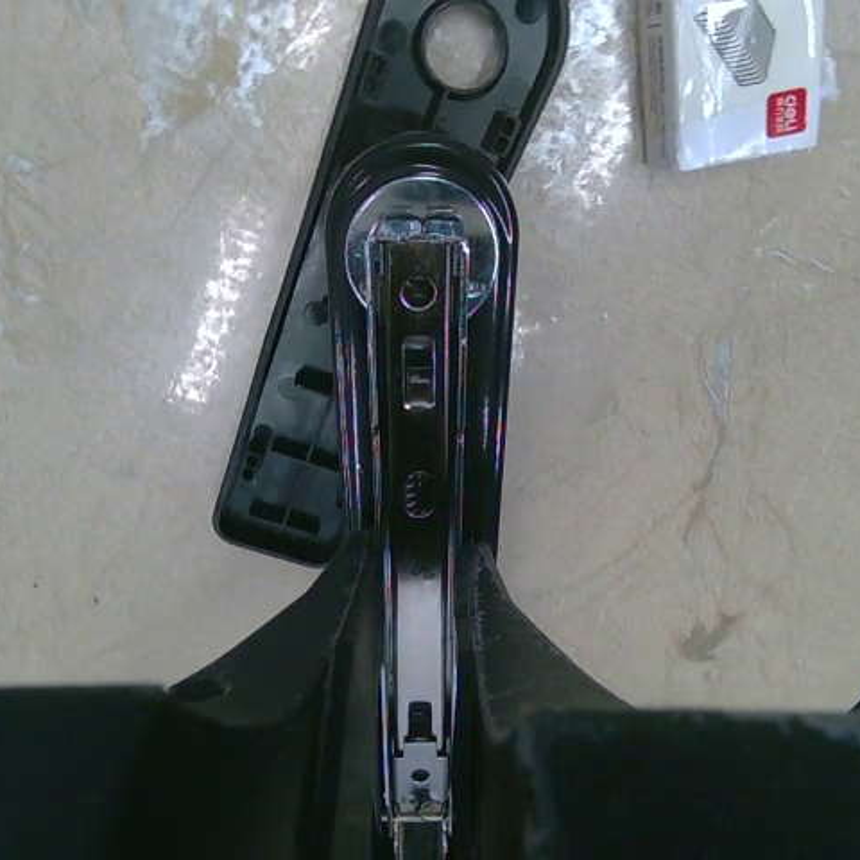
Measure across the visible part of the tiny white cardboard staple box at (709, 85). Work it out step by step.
Actual size ~ 3.5 cm
Edge pixels: (642, 85), (819, 85)
Apparent size = 819 - 642 = 177 px
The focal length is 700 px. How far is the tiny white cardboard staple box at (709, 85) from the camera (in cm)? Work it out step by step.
Distance = focal length * actual size / apparent size = 700 * 3.5 / 177 = 13.8 cm
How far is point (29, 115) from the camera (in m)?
0.147
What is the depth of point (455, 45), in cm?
14.7
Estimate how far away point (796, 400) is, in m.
0.190
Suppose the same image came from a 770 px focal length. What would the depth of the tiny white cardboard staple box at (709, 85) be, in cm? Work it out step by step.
Distance = focal length * actual size / apparent size = 770 * 3.5 / 177 = 15.2 cm
